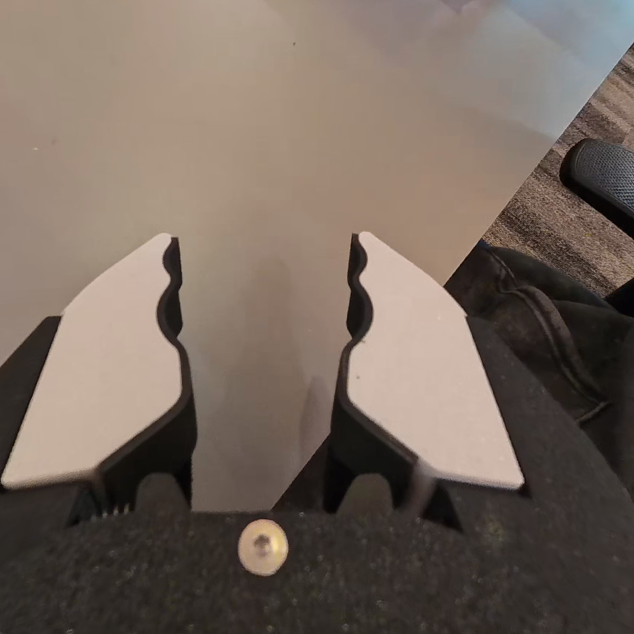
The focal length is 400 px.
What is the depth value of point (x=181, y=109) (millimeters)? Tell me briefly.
216 mm, roughly.
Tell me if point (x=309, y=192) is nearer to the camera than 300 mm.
Yes
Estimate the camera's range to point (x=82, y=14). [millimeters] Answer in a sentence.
It's 213 mm away.
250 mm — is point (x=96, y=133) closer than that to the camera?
Yes
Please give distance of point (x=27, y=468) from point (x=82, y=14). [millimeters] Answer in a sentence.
My estimate is 281 mm.
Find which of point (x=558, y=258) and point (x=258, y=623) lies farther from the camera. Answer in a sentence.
Point (x=558, y=258) sits farther back.
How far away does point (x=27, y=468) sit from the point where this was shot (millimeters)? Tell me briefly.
About 60 mm from the camera.
